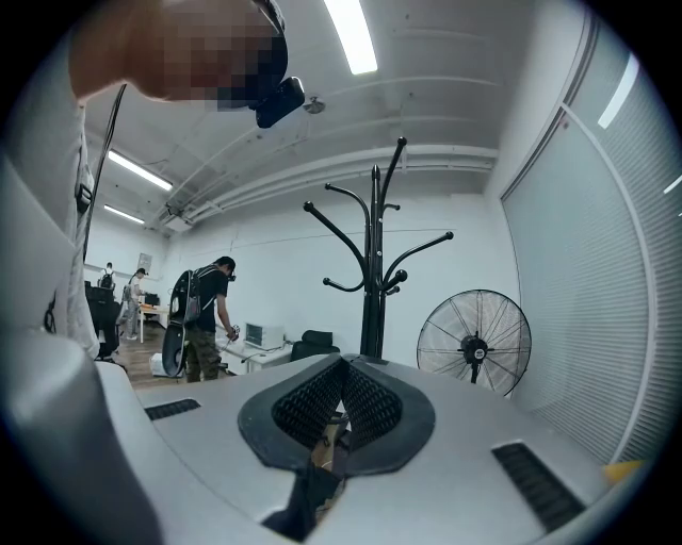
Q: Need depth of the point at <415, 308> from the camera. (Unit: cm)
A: About 148.1 cm.
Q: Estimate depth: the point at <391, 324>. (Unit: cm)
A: It's 151.2 cm away.
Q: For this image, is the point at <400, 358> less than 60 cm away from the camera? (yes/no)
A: No.
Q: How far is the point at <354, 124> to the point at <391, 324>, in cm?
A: Close to 234.8 cm.
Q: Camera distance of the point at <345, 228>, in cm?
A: The camera is 190.9 cm from the point at <345, 228>.
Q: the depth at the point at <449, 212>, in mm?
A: 1588 mm from the camera.
